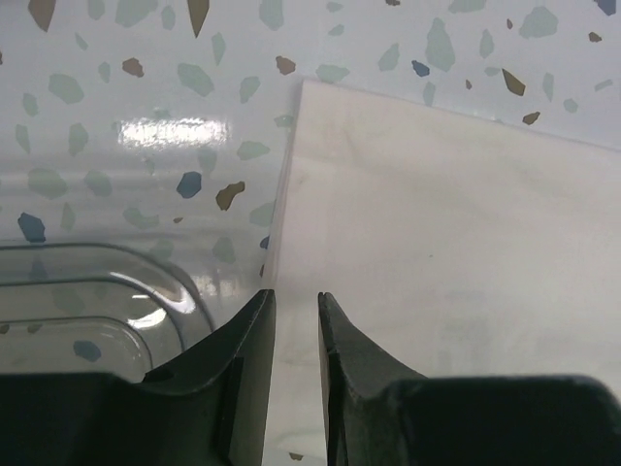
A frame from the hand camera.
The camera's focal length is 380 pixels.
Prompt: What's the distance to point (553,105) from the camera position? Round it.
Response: 8 inches.

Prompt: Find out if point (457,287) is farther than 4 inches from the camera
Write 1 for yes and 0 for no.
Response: 1

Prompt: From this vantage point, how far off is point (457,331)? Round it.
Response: 9 inches.

